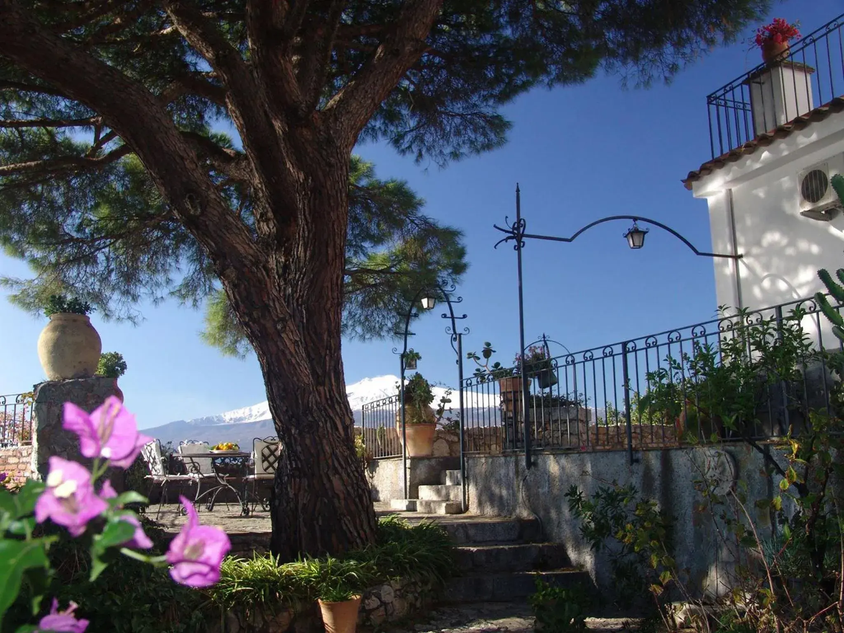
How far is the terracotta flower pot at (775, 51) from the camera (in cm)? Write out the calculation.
Opposite edges: (760, 48), (789, 48)
True size ≈ 33.5 cm
Size in pixels = 789 − 760 = 29 px
Focal length ≈ 760 px
Distance = focal length × true size / size in pixels = 760 × 33.5 / 29 = 877.9 cm
